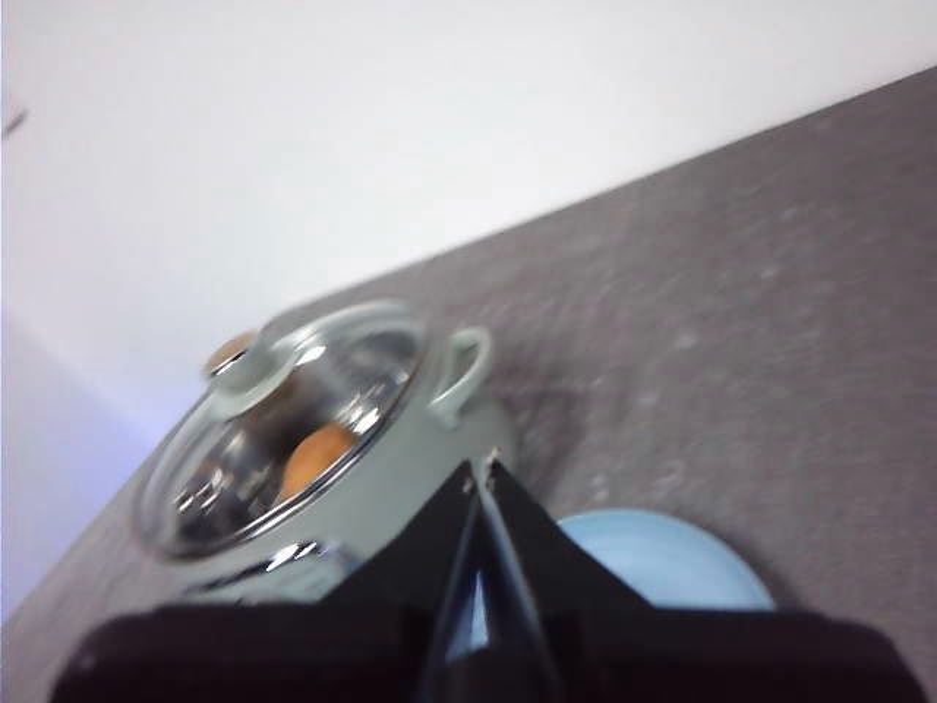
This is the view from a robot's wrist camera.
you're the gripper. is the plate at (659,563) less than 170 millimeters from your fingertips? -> no
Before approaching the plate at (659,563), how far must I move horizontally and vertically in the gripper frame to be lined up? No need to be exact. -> right by 10 centimeters / down by 17 centimeters
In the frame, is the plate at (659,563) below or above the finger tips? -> below
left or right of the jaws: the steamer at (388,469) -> left
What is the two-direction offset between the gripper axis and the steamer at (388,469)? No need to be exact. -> left by 5 centimeters / down by 13 centimeters
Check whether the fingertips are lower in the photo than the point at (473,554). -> no
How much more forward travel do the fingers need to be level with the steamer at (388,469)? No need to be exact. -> roughly 21 centimeters
